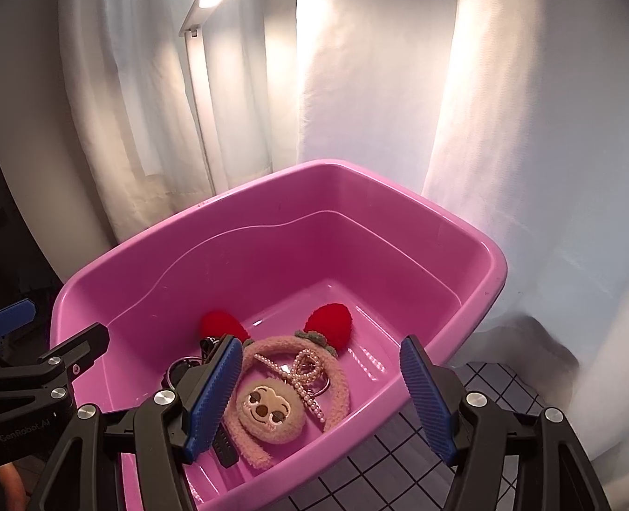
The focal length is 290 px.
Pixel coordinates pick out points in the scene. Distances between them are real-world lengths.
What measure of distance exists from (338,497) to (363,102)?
439 mm

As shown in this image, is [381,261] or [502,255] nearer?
[502,255]

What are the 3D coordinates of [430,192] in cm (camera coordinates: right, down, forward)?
(12.2, -6.9, 28.2)

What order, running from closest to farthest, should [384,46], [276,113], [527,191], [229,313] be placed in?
[527,191] → [384,46] → [229,313] → [276,113]

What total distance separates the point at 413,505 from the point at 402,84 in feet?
1.531

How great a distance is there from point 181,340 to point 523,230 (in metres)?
0.384

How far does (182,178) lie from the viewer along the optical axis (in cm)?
53.0

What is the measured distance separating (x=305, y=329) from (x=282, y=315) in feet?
0.194

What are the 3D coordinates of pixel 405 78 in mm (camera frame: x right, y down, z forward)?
(103, -208, 278)

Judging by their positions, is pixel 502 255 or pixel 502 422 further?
pixel 502 255

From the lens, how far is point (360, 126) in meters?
0.326

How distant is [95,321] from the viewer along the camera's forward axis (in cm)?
22.7

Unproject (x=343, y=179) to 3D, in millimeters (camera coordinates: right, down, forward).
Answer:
(33, -89, 327)

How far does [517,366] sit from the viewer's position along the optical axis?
29.3 centimetres

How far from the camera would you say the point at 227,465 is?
7.97 inches

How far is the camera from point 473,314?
0.160m

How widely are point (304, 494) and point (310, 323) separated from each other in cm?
20.4

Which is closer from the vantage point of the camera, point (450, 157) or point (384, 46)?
point (450, 157)

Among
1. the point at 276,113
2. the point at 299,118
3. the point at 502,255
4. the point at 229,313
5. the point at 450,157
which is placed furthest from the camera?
the point at 276,113

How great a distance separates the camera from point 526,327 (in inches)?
10.61

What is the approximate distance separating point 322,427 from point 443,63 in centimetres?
42.1

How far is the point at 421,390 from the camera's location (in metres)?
0.087

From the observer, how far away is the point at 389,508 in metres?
0.200
